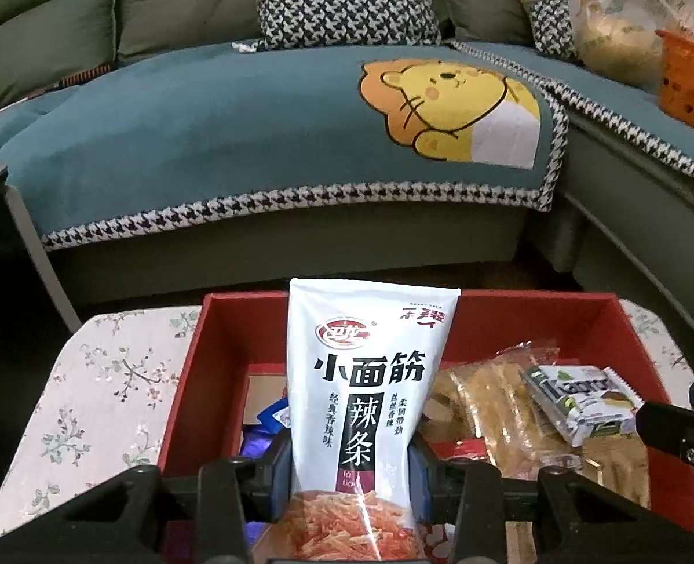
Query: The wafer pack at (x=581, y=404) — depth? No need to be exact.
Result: 20 centimeters
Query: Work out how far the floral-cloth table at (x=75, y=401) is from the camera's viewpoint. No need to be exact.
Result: 28 centimeters
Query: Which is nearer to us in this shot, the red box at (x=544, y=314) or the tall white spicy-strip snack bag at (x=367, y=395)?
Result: the tall white spicy-strip snack bag
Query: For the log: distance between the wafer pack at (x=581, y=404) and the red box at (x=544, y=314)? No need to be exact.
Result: 8 centimeters
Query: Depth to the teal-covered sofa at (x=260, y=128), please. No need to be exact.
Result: 44 centimeters
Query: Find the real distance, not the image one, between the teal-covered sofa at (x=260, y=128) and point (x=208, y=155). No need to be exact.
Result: 6 centimeters
